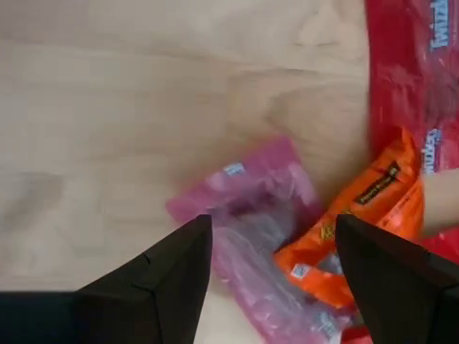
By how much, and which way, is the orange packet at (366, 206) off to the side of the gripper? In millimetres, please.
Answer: Maybe 39 mm right.
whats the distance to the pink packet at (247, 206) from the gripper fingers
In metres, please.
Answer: Around 0.026 m, I'd say.
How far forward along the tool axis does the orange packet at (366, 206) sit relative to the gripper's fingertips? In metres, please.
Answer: 0.016 m in the pointing direction.
